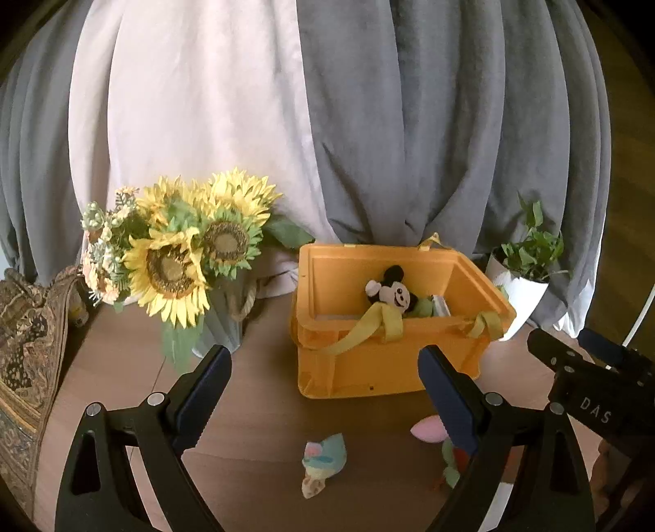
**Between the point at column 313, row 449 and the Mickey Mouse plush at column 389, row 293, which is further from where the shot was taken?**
the Mickey Mouse plush at column 389, row 293

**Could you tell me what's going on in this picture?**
Black robot gripper arms reach over a floor with a few small toys, an orange bin holding a Mickey Mouse plush, a vase of sunflowers and a potted plant in front of grey and pale curtains.

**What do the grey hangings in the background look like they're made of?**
They seem to be made of soft fabric.

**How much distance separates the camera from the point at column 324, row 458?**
~0.212 m

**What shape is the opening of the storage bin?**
It is roughly rectangular.

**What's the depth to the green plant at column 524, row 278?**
~0.325 m

